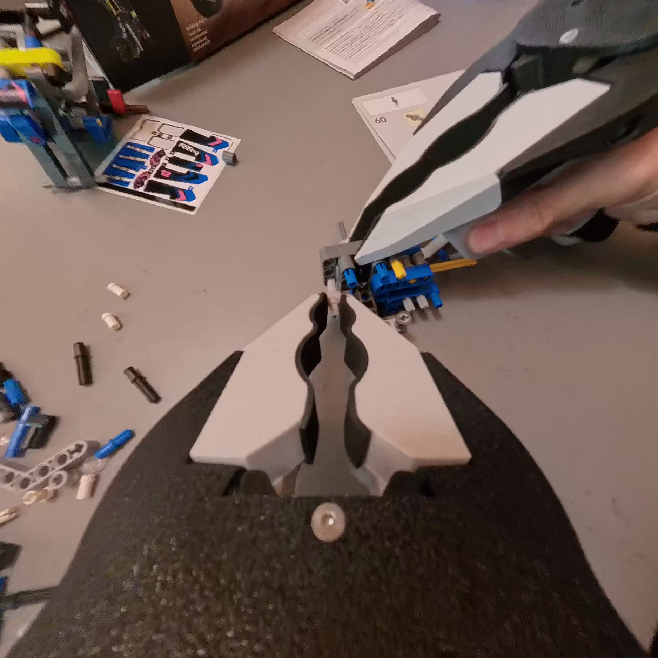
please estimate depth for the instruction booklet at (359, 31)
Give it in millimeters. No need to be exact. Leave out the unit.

267

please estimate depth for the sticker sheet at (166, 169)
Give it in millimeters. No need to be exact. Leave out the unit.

208

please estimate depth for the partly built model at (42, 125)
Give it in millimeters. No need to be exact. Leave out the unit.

170

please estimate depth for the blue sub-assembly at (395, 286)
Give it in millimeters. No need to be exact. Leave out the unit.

147

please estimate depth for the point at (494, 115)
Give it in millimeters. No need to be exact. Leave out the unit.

125

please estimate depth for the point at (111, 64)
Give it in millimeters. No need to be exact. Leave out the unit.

213

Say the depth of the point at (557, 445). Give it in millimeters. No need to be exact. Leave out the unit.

147

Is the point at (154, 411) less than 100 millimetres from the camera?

no

